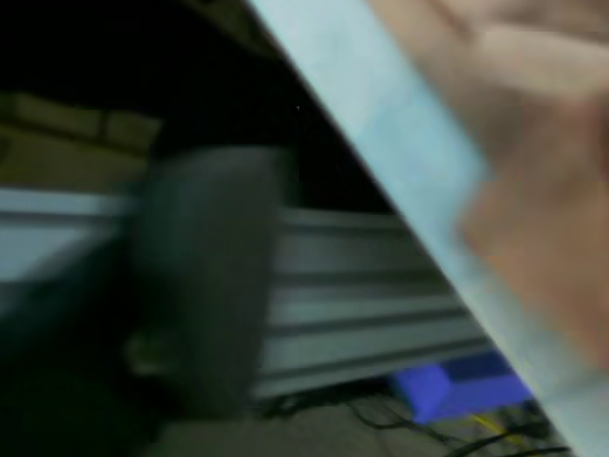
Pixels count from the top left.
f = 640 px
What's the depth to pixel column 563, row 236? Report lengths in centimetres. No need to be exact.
about 18 centimeters

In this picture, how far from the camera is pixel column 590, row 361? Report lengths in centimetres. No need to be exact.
about 18 centimeters

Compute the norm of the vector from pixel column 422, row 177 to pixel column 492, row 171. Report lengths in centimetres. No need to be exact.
about 3 centimeters

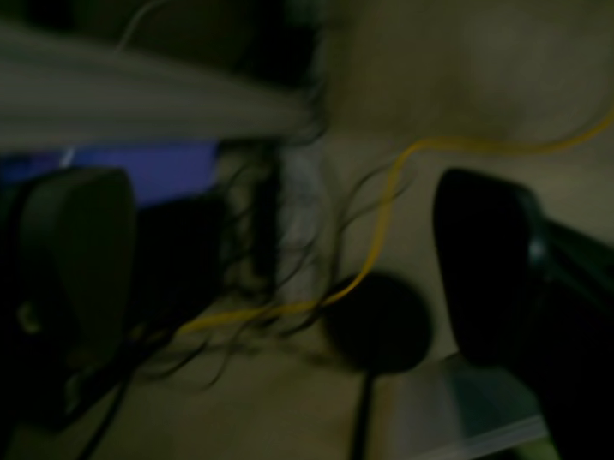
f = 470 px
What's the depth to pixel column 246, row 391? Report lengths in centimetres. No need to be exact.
about 95 centimeters

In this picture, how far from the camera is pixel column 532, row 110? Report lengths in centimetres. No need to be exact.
about 70 centimeters

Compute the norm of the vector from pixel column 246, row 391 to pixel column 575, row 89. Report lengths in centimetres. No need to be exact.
about 77 centimeters

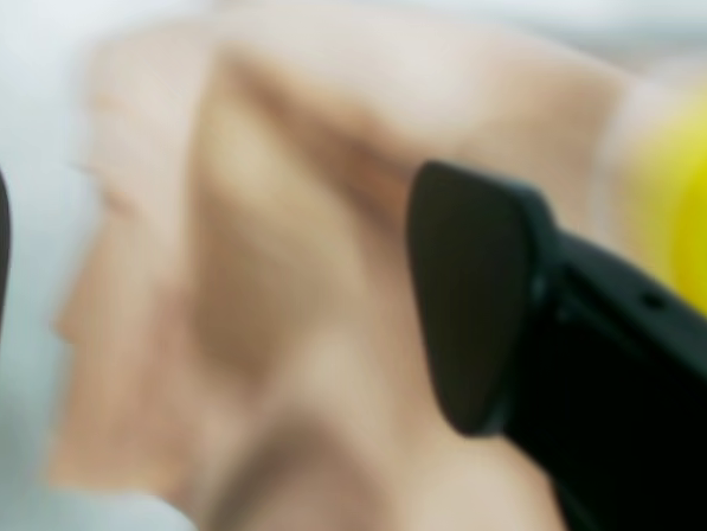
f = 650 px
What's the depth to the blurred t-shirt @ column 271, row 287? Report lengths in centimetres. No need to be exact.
about 24 centimeters

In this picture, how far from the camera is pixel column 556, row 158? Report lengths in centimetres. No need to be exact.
about 23 centimeters

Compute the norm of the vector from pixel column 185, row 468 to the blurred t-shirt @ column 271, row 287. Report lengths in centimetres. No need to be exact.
about 8 centimeters

